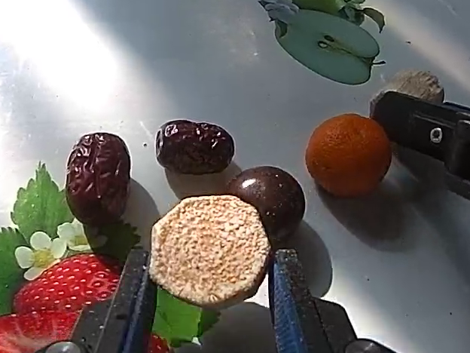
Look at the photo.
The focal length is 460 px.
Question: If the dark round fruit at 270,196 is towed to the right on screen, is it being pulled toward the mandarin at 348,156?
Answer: yes

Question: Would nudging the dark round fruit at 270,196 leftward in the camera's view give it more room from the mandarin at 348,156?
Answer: yes

